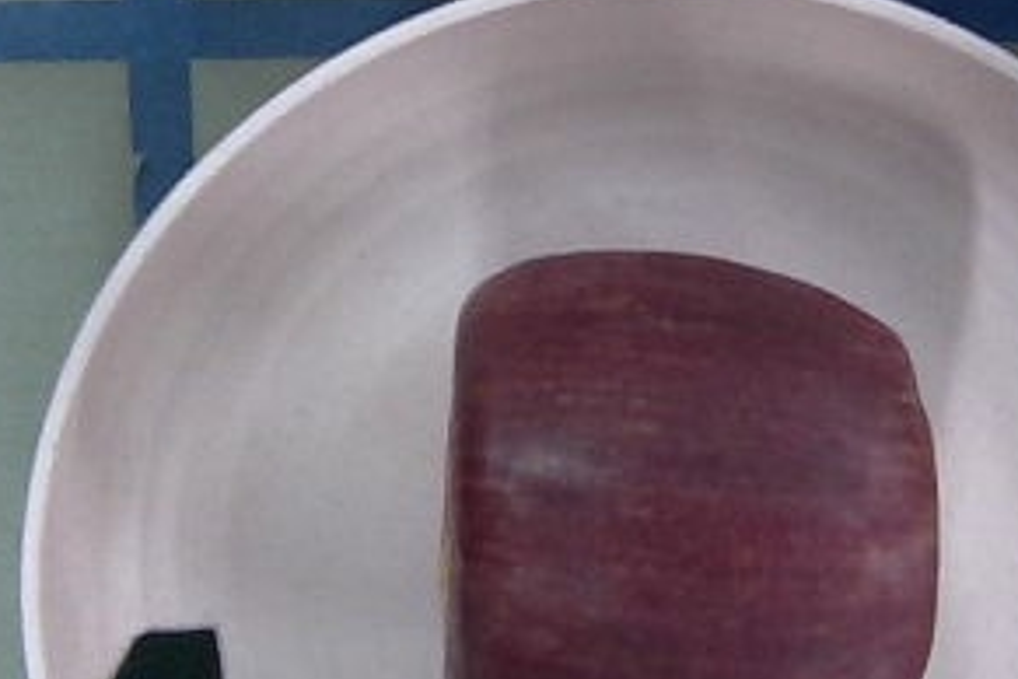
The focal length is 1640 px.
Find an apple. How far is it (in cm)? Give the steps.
Location: (690, 512)
Edge pixels: (449, 530), (935, 530)
Size in pixels = 935 − 449 = 486 px
Real size ≈ 6.0 cm
Depth = focal length × real size ÷ size in pixels = 1640 × 6.0 ÷ 486 = 20.2 cm
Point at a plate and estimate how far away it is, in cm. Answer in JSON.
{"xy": [292, 355], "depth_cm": 26.0}
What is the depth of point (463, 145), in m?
0.25
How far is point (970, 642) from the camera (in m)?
0.28
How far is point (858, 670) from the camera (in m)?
0.20
